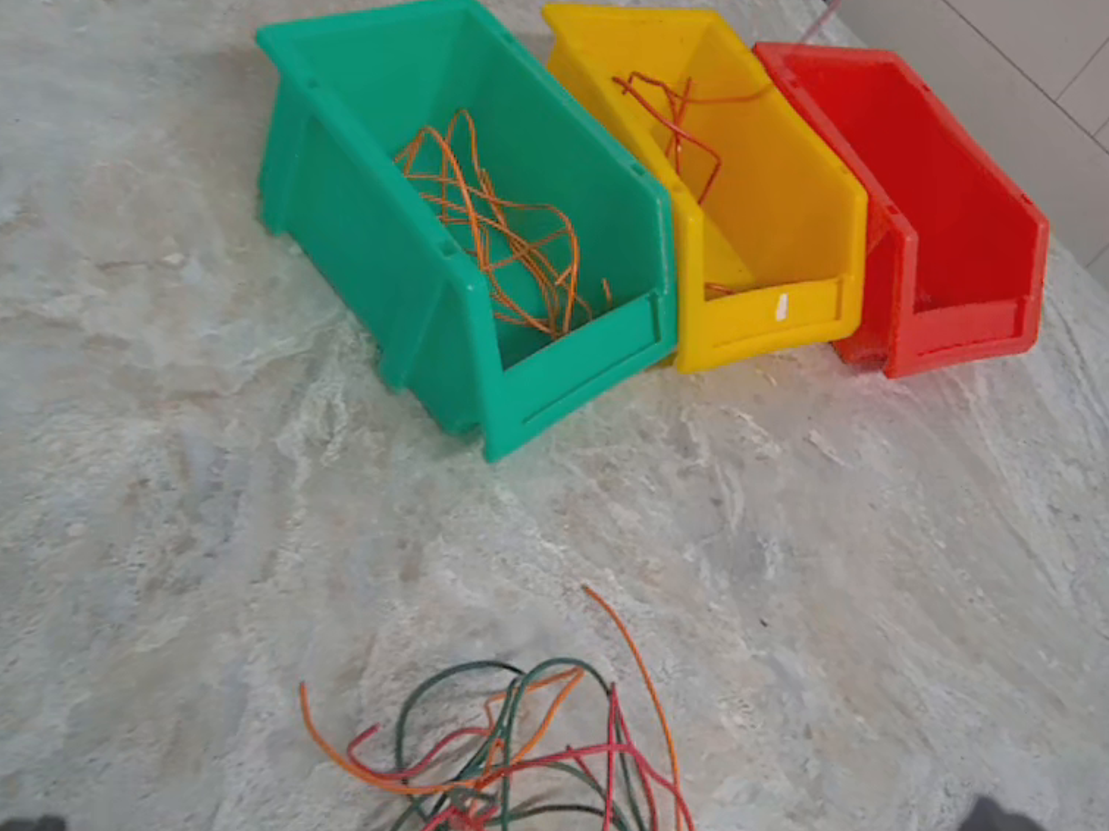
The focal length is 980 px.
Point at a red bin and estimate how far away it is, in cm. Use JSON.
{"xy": [956, 232], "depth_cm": 55.3}
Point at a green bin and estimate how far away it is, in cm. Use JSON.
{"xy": [378, 74], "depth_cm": 44.3}
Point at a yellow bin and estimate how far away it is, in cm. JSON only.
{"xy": [760, 159], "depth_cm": 51.3}
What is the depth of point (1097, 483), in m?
0.53
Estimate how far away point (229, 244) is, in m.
0.42
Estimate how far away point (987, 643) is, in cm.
42.8
